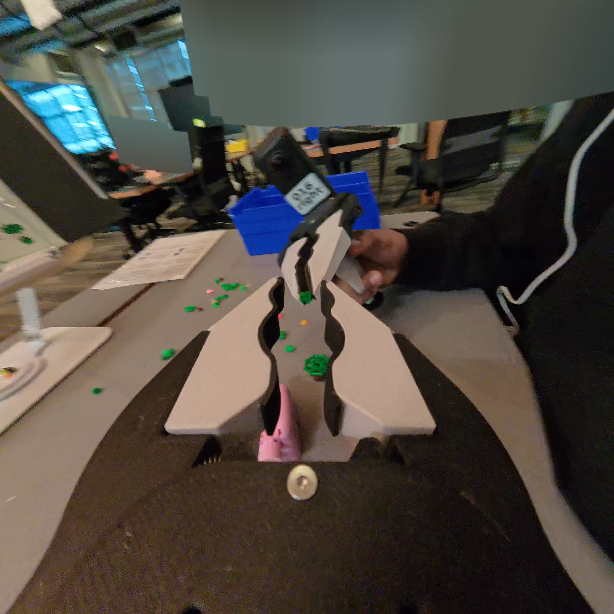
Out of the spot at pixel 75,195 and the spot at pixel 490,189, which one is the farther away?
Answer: spot at pixel 490,189
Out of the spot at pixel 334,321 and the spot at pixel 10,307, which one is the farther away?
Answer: spot at pixel 10,307
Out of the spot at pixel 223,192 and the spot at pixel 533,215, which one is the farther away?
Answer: spot at pixel 223,192
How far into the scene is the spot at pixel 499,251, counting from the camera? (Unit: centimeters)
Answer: 32.7
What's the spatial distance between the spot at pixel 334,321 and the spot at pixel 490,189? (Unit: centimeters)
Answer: 369.7
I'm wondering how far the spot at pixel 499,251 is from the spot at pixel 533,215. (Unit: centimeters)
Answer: 5.4
